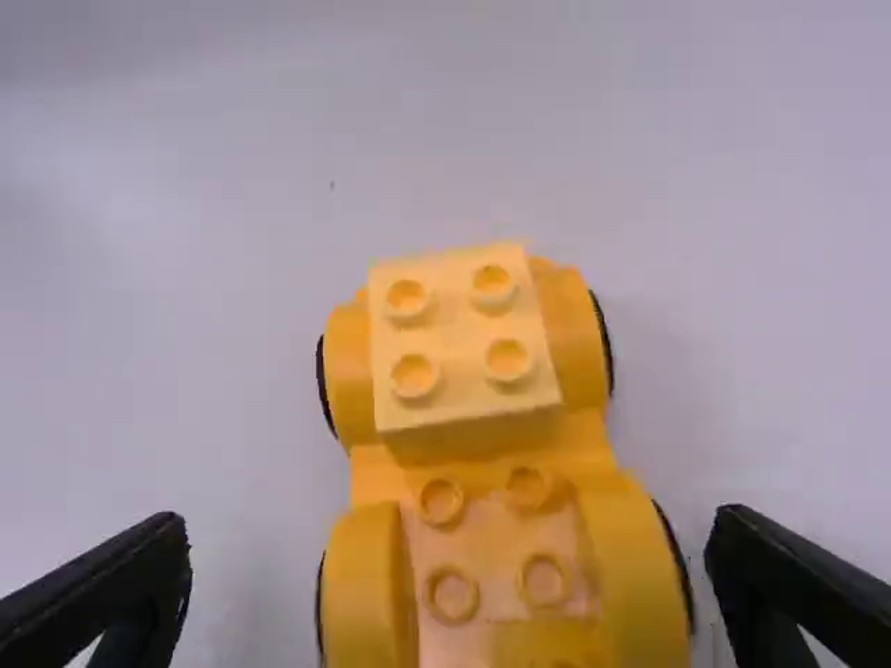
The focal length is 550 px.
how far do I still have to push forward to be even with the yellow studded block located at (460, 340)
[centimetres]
1.8 centimeters
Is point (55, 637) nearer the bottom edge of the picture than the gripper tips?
yes
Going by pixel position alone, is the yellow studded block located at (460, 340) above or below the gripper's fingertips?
above
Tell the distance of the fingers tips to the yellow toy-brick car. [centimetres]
0.8 centimeters
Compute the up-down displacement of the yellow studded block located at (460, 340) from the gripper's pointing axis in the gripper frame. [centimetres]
3.0 centimeters up
